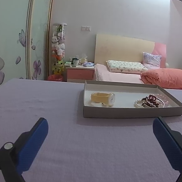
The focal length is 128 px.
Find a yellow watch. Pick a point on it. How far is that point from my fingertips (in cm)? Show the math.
Where the fingertips would meet: at (100, 117), depth ≈ 13.1 cm
Yellow watch: at (103, 97), depth ≈ 37.5 cm
Ahead = object depth - fingertip depth = 37.5 - 13.1 = 24.4 cm
Right of the fingertips ≈ 0.7 cm
Down from the fingertips ≈ 0.7 cm
Straight-line distance = √(ahead² + right² + down²) = √(24.4² + 0.7² + 0.7²) = 24.4 cm
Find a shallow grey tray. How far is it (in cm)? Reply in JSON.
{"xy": [132, 112], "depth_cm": 32.8}
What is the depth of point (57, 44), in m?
2.001
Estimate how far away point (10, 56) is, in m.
0.986
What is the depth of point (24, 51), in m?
1.294
